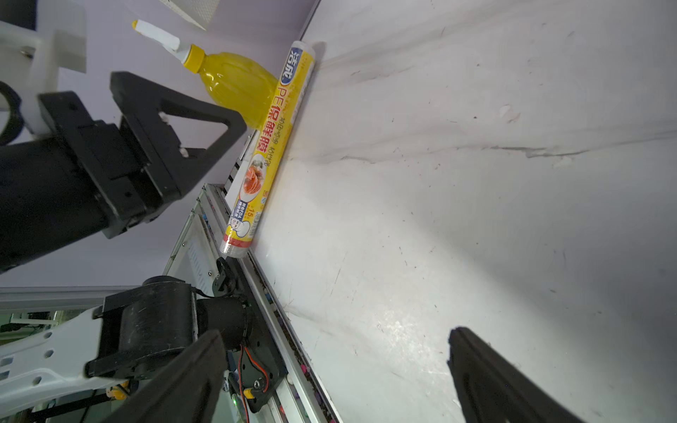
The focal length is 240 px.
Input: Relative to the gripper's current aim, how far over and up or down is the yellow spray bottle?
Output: 5.6 inches to the left, 3.3 inches up
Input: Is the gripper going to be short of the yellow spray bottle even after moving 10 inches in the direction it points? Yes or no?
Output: yes
